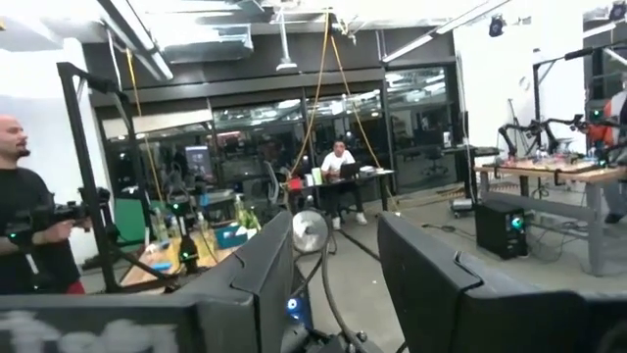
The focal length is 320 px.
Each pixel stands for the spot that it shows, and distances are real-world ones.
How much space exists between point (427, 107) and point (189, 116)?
3754 millimetres

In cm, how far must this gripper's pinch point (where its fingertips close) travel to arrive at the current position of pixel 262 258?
4.3

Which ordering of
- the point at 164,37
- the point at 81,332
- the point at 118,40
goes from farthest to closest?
the point at 118,40 > the point at 164,37 > the point at 81,332

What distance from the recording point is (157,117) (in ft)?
15.300

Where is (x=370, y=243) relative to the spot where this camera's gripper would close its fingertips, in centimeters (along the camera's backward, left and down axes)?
(-385.4, -72.3, 84.8)

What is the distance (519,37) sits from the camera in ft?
14.600

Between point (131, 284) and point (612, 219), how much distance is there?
142.72 inches

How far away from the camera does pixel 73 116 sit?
1.371 meters

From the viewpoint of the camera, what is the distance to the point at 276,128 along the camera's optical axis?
16.001 feet

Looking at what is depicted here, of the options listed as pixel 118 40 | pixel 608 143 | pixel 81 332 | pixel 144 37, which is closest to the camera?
pixel 81 332

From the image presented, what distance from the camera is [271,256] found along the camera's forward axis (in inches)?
2.88

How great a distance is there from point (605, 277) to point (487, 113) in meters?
2.978

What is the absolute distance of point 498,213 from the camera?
306.6 centimetres

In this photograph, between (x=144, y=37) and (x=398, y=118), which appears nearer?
(x=144, y=37)

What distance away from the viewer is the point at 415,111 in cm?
519.7

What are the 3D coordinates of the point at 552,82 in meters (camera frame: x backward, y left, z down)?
(-3.706, -2.826, -1.068)

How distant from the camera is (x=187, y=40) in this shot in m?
3.771

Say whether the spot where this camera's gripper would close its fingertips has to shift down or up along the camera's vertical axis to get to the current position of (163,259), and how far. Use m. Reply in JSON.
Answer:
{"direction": "down", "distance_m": 0.453}

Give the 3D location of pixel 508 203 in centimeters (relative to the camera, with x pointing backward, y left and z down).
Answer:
(-316.1, -197.1, 29.6)

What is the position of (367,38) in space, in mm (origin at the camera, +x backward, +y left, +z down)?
(-4966, -877, -2109)

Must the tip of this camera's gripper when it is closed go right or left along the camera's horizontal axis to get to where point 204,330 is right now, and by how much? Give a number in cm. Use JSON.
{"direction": "left", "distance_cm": 2.3}

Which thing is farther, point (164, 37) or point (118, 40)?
point (118, 40)

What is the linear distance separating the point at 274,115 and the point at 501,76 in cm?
339.5

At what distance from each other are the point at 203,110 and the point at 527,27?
475.0 centimetres

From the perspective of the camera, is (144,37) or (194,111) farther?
(194,111)

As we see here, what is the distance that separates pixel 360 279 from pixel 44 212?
2.508 metres

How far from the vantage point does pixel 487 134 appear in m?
4.681
